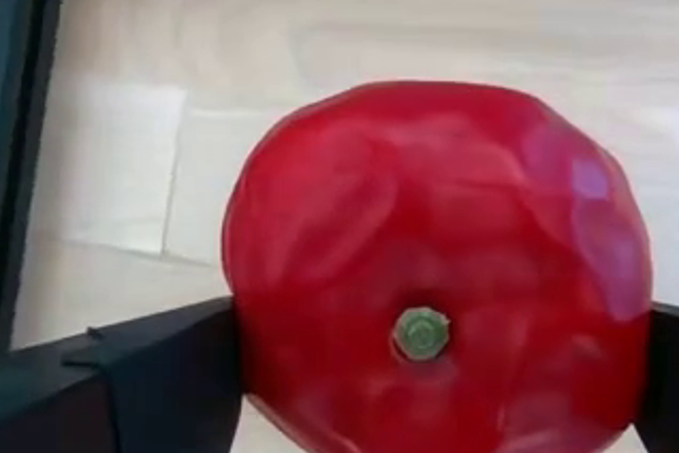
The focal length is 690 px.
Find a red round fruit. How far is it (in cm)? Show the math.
Position in the image: (436, 259)
Endpoints: (242, 329), (647, 253)
Span in pixels = √((647 − 242)² + (329 − 253)²) = 412 px
True span ≈ 5.8 cm
Distance from the camera = focal length × true span / span in pixels = 690 × 5.8 / 412 = 9.7 cm
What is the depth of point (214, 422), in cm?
9.0
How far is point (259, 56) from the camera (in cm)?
19.2
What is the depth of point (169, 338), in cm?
7.5
